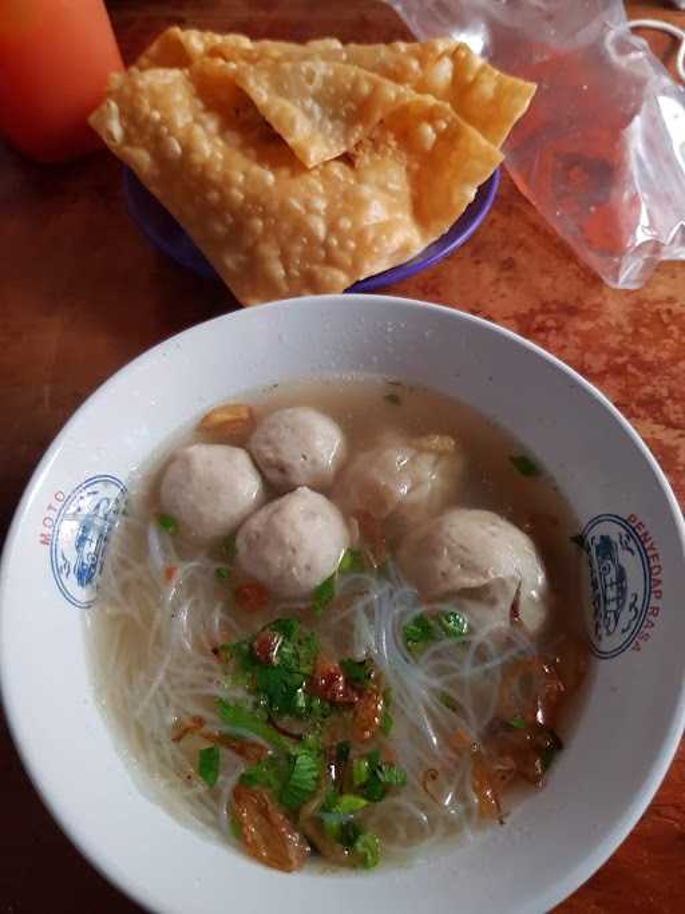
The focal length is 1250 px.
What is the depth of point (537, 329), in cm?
41.3
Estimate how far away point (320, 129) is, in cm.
39.7
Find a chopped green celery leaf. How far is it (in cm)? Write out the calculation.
Position in the image: (250, 725)
Edges: (217, 705), (290, 748)
Apparent size = √((290 - 217)² + (748 - 705)²) = 85 px
Real size ≈ 2.3 cm
Depth = focal length · real size / apparent size = 1250 · 2.3 / 85 = 33.8 cm
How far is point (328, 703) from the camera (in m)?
0.340
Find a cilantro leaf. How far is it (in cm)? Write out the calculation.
Position in the image: (300, 780)
Edges: (288, 810), (312, 752)
Apparent size = √((312 - 288)² + (810 - 752)²) = 63 px
Real size ≈ 1.6 cm
Depth = focal length · real size / apparent size = 1250 · 1.6 / 63 = 31.7 cm
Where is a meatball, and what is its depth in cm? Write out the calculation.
Position in the image: (478, 565)
Edges: (407, 535), (543, 594)
Apparent size = √((543 - 407)² + (594 - 535)²) = 148 px
Real size ≈ 4.1 cm
Depth = focal length · real size / apparent size = 1250 · 4.1 / 148 = 34.6 cm
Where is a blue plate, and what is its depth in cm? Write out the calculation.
Position in the image: (204, 268)
Edges: (139, 228), (466, 238)
Apparent size = √((466 - 139)² + (238 - 228)²) = 327 px
Real size ≈ 10.9 cm
Depth = focal length · real size / apparent size = 1250 · 10.9 / 327 = 41.7 cm
